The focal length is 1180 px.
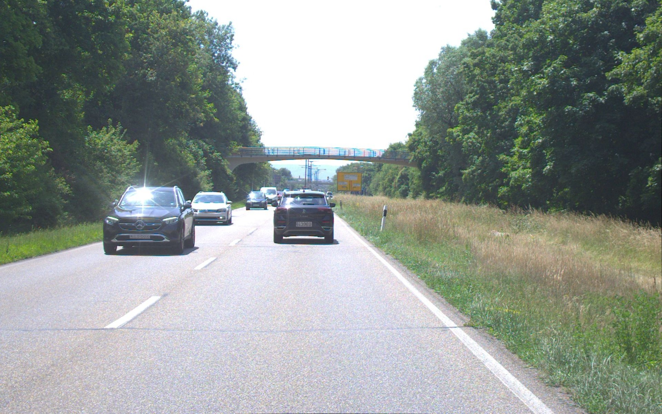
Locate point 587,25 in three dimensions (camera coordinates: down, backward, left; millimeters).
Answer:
(-7823, -52379, -11476)

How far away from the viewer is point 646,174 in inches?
1920

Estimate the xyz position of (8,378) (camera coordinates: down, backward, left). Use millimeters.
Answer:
(1407, -9540, 2585)

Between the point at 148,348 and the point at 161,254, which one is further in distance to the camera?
the point at 161,254

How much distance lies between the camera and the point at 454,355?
36.0 feet

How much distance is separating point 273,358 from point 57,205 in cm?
3588

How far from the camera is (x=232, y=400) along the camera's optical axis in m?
8.62

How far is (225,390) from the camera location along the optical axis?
9016 millimetres

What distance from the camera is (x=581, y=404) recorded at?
8461mm

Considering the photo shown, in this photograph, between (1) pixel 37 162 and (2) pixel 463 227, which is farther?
(1) pixel 37 162

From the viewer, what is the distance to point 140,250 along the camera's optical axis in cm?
2943

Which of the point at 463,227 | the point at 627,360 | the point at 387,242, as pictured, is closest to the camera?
the point at 627,360

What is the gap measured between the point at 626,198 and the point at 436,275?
4190 centimetres

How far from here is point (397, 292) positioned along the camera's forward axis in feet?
58.9

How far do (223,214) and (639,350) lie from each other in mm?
43117

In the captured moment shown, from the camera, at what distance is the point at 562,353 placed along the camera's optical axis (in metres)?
9.95

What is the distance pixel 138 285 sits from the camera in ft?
62.4

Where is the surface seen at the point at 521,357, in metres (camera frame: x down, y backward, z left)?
(1.42, -10.95, -1.79)

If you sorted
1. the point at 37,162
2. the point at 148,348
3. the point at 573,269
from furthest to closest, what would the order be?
the point at 37,162 > the point at 573,269 > the point at 148,348

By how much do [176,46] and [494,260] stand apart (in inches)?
2220

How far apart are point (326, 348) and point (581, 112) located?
136ft

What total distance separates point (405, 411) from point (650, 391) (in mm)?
1996

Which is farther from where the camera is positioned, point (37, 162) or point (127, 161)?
point (127, 161)
